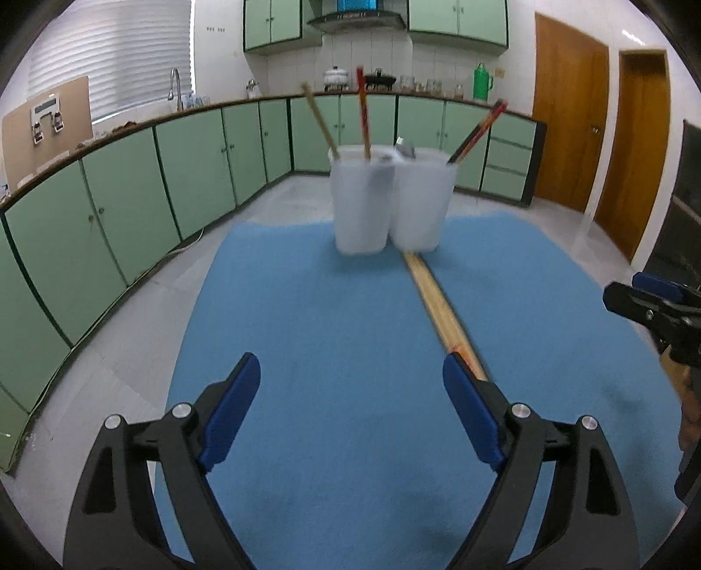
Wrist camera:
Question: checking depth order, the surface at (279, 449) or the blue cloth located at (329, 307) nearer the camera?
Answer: the surface at (279, 449)

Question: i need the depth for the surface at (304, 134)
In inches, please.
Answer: 82.7 in

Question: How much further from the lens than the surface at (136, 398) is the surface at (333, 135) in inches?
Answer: 55.0 in

